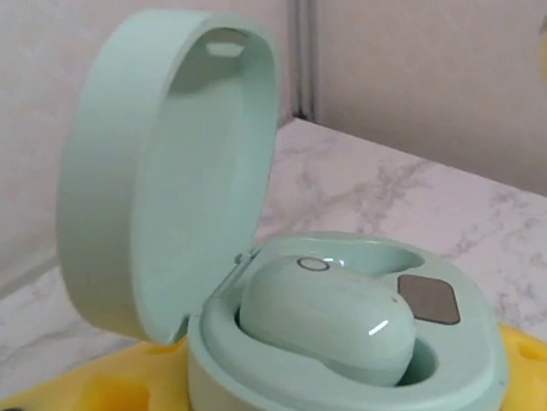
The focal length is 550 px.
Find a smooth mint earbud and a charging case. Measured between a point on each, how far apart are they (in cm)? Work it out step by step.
Smooth mint earbud: at (310, 307), depth ≈ 6.2 cm
Charging case: at (170, 146), depth ≈ 7.1 cm
Gap across the image ≈ 2.7 cm
Depth gap = 7.1 - 6.2 = 0.9 cm
Total distance = sqrt(gap across the image^2 + depth gap^2) = sqrt(2.7^2 + 0.9^2) = 2.8 cm
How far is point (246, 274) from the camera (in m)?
0.080
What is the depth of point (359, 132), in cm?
90.3
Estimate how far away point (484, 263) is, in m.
0.589
